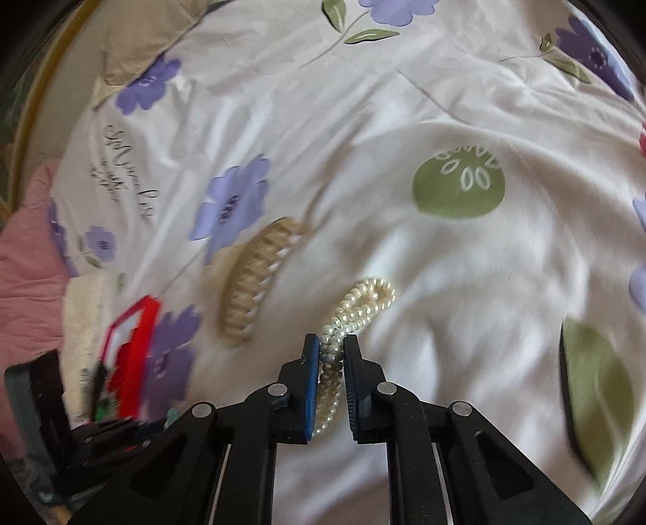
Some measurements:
Operator: What is the depth value of point column 524, row 315 in cm? Answer in a sentence.
Robot: In camera coordinates, point column 524, row 315 has a depth of 9.4 cm.
Operator: Tell me: point column 476, row 347 or point column 512, row 182, which is nearer the camera? Answer in a sentence.
Robot: Of the two, point column 476, row 347 and point column 512, row 182, the one nearest the camera is point column 476, row 347.
Operator: Find the distance between point column 133, row 387 and the camera. Measure in cm. Answer in a sentence.
Robot: The picture puts point column 133, row 387 at a depth of 22.4 cm.
Operator: which of point column 533, row 215 and point column 258, row 327 does the camera see from farther away
Answer in a sentence.
Robot: Of point column 533, row 215 and point column 258, row 327, the one sitting further away is point column 258, row 327.
Operator: So how far is point column 133, row 387 from point column 524, row 315 in cm? Answer in a sentence.
Robot: Measured in 3D, the distance from point column 133, row 387 to point column 524, row 315 is 39.1 cm.
Operator: What distance separates point column 352, row 121 from the camera in cm? Answer in a sentence.
Robot: The estimated depth of point column 352, row 121 from the camera is 24.8 cm.
